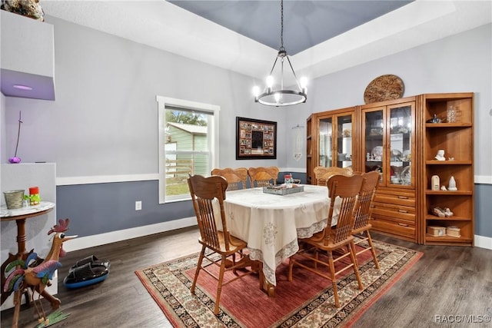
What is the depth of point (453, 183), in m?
3.00
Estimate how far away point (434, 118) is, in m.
3.06
